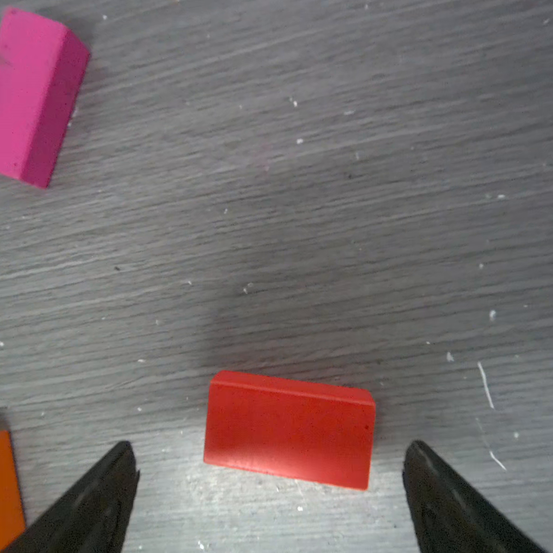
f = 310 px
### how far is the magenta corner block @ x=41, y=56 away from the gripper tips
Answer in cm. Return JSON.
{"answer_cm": 16.2}

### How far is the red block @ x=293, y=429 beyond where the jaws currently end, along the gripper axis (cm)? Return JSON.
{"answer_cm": 1.4}

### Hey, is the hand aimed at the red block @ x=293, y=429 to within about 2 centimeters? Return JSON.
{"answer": true}

